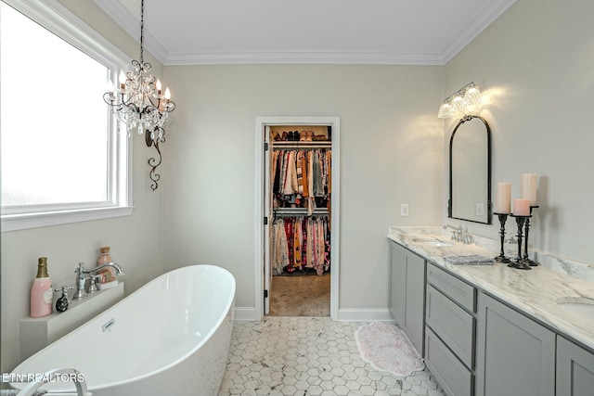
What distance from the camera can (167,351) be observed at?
6.69 feet

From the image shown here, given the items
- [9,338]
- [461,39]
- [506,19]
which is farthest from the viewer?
[461,39]

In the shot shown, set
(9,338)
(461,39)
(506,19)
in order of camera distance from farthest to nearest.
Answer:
(461,39), (506,19), (9,338)

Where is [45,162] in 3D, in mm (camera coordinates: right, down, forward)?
(-1464, -206, 1670)

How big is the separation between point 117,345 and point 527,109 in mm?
2931

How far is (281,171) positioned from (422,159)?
6.35 ft

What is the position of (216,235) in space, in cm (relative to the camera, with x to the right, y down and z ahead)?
(-80, 37, 285)

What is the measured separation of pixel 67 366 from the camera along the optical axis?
138 centimetres

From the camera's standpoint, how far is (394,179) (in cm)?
282

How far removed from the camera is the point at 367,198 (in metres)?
2.83

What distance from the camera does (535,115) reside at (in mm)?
1763

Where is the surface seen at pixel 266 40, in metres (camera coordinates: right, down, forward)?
(-0.27, -1.40, 2.54)

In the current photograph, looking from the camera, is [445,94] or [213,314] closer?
[213,314]

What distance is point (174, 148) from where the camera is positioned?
2.83 m

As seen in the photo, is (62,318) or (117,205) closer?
(62,318)

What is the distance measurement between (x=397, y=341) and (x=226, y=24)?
300 cm

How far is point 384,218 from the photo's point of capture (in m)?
2.84

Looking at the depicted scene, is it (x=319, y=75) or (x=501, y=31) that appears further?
(x=319, y=75)

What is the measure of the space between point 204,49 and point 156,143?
3.27 ft

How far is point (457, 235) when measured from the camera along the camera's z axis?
2463mm

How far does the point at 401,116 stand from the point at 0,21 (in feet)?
9.29

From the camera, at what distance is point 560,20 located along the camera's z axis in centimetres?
160

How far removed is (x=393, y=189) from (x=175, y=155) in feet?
7.13
